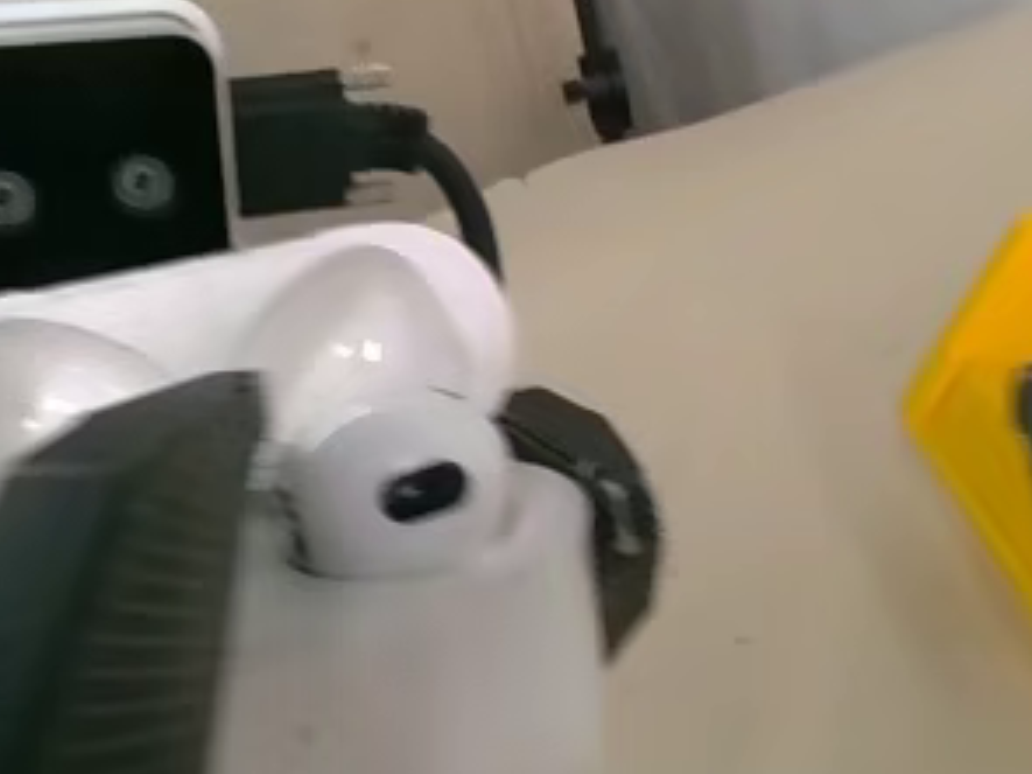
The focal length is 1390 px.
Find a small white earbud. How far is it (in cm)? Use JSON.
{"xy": [397, 488], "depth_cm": 11.0}
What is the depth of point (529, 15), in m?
1.12
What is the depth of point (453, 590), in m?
0.11
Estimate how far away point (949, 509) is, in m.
0.39
